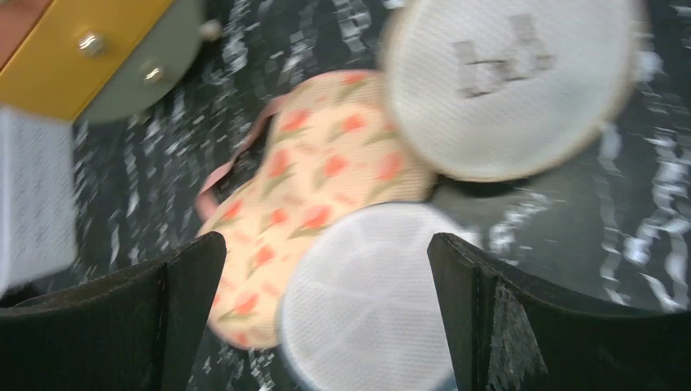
1. Please say distance from gripper finger tip until the flower-printed garment at (x=339, y=167). Use meters.
~0.195 m
